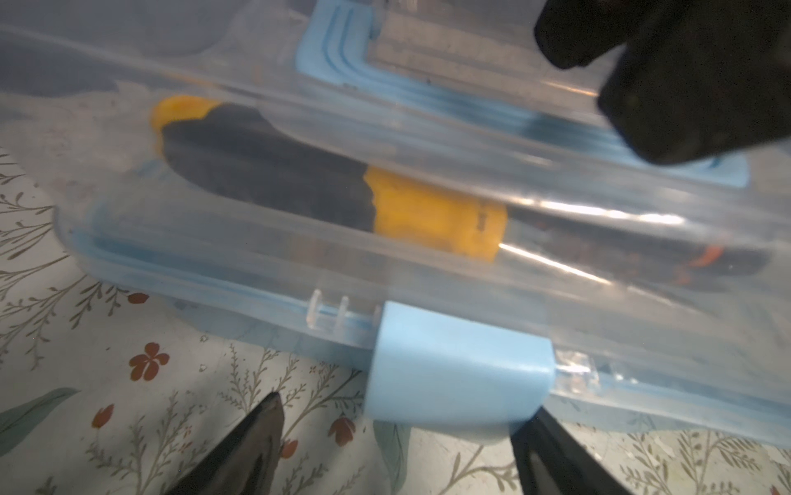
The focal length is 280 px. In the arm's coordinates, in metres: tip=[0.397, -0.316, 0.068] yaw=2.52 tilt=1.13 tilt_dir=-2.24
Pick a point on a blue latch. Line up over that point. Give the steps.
Blue latch: pixel (453, 368)
Where the gripper would land: (393, 408)
Offset right in the picture ≈ 0.013 m
Offset up in the picture ≈ 0.003 m
Picture right, in the arm's axes = (cos(yaw), sin(yaw)) = (cos(2.52), sin(2.52)) = (-0.813, 0.582)
Picture up, in the arm's axes = (-sin(yaw), cos(yaw)) = (-0.582, -0.813)
Move = offset right × picture right + offset up × picture up = 0.013 × (-0.813, 0.582) + 0.003 × (-0.582, -0.813) = (-0.012, 0.005) m
Goal = tip + move = (0.397, -0.316) + (-0.012, 0.005) = (0.385, -0.311) m
Distance to move = √((-0.012)² + 0.005²) = 0.013 m
Lined up before the move (within 0.02 m)? 0.013 < 0.02, so yes
